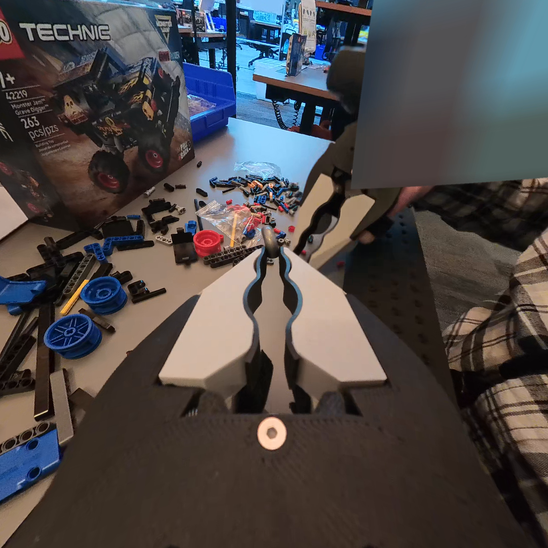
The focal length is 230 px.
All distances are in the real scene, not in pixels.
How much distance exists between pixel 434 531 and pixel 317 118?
9.895 ft

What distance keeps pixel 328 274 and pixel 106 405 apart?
0.25 metres

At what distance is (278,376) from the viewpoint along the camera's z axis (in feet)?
0.64

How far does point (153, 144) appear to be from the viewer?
1.107 feet

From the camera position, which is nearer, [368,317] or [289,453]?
[289,453]

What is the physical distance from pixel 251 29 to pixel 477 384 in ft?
22.17

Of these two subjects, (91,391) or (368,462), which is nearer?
(368,462)

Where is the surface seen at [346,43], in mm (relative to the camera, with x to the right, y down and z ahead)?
(664, -2126, 2118)

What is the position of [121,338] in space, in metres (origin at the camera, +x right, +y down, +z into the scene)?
(-0.133, 0.056, 0.201)

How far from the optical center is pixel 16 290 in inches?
8.14

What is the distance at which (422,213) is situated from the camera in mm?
1917

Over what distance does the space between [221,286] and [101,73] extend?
30.5 centimetres

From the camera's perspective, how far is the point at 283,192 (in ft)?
1.32

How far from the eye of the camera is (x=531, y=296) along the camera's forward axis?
0.594 ft

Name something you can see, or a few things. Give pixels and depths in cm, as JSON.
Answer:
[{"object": "Lego box", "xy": [88, 118], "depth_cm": 24.4}]

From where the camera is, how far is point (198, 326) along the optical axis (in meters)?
0.08

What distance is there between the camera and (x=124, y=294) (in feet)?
0.73

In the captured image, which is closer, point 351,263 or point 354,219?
point 354,219
